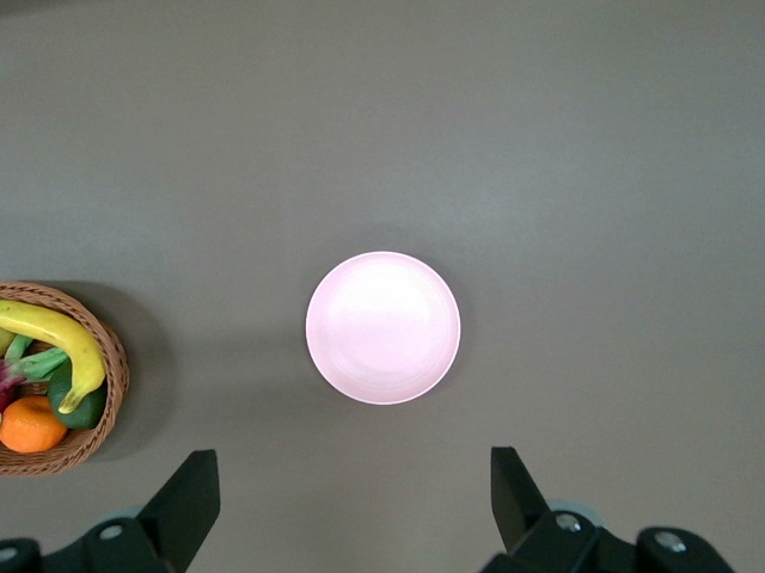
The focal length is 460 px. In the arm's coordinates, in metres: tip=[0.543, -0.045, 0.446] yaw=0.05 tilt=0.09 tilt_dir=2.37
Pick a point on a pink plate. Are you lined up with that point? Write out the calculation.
Pink plate: pixel (384, 315)
Where the gripper would land: (394, 315)
Gap right in the image: about -0.013 m
Gap up in the image: about 0.000 m
Image right, in the arm's axes = (cos(yaw), sin(yaw)) = (cos(0.05), sin(0.05)) = (0.999, 0.050)
Image up, in the arm's axes = (-sin(yaw), cos(yaw)) = (-0.050, 0.999)
Move = gap right * image right + gap up * image up = -0.013 * (0.999, 0.050) + 0.000 * (-0.050, 0.999) = (-0.013, -0.001) m
New position = tip + move = (0.543, -0.045) + (-0.013, -0.001) = (0.530, -0.046) m
Length of the move = sqrt((-0.013)^2 + (-0.001)^2) = 0.013 m
Lined up (within 0.02 m)? 0.013 < 0.02, so yes
